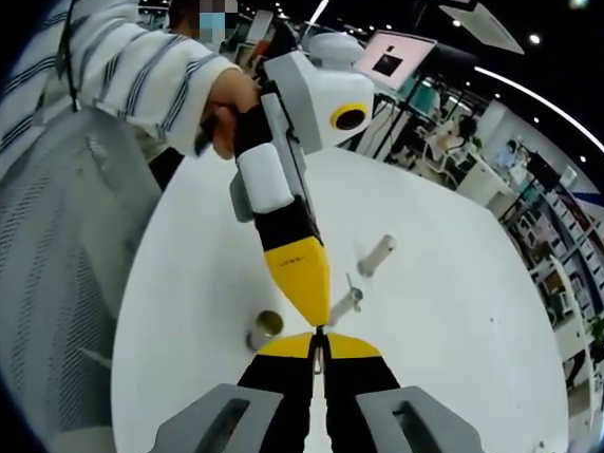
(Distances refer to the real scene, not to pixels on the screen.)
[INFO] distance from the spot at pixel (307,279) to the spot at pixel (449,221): 55.3 cm
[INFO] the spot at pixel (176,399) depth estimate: 12.2 cm
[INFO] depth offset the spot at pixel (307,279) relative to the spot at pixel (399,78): -38.5 cm
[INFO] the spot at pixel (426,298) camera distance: 28.8 cm
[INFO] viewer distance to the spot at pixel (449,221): 49.7 cm
